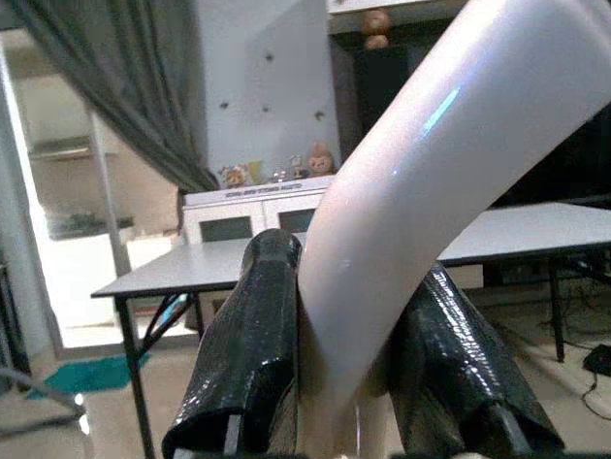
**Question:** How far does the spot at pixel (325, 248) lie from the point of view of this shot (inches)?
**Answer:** Roughly 2.6 in.

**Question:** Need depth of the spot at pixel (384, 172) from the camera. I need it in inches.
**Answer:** Roughly 2.4 in.

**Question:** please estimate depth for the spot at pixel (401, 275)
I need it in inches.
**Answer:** Roughly 2.5 in.

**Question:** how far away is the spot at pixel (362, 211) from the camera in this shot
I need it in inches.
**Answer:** Roughly 2.4 in.

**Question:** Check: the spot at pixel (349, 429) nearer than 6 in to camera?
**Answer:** Yes.

